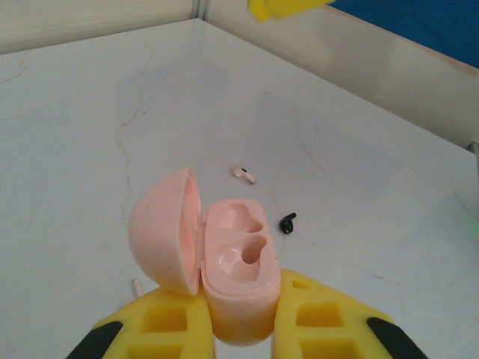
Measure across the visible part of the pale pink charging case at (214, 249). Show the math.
True size ≈ 4.3 cm
Endpoints: (148, 191), (276, 303)
Size in pixels = √((276 - 148)² + (303 - 191)²) = 170 px
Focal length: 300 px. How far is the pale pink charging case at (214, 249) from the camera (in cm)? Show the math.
Distance from the camera = focal length × true size / size in pixels = 300 × 4.3 / 170 = 7.6 cm
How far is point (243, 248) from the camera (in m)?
0.083
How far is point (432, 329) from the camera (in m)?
0.279
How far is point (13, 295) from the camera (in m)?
0.215
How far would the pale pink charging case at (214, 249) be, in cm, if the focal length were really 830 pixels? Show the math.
Distance from the camera = focal length × true size / size in pixels = 830 × 4.3 / 170 = 21.0 cm
